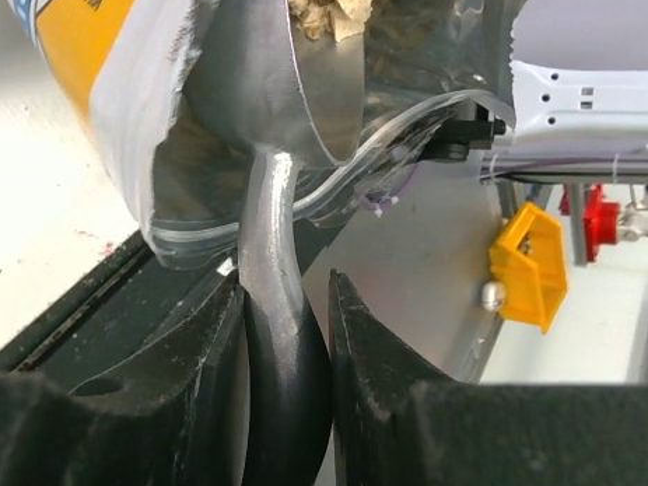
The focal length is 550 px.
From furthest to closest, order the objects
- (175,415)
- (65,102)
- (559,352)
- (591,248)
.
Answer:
(559,352)
(591,248)
(65,102)
(175,415)

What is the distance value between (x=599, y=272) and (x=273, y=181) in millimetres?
3269

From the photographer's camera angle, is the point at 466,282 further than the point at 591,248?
No

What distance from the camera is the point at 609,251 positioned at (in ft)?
10.152

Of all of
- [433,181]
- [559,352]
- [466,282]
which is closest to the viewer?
[433,181]

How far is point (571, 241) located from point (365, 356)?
1481 millimetres

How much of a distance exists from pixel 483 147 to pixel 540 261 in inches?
22.13

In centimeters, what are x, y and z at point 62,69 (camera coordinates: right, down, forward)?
(-7.1, -4.7, 14.5)

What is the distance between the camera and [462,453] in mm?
33

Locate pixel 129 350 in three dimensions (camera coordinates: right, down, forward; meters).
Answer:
(-0.127, 0.070, 0.359)

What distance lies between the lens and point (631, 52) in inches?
26.10

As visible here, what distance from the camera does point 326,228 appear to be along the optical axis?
522mm

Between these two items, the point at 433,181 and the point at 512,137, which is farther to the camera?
the point at 433,181

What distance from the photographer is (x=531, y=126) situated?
0.429m

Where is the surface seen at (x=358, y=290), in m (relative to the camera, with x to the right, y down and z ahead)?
(0.036, 0.049, 0.579)

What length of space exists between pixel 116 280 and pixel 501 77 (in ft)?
0.859

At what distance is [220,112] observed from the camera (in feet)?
0.448

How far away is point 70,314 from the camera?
323mm

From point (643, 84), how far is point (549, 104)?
0.220 feet

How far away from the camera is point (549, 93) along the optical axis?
1.389ft

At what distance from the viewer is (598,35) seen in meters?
0.665

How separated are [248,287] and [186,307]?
0.931 feet

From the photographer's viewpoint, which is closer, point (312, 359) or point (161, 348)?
point (161, 348)
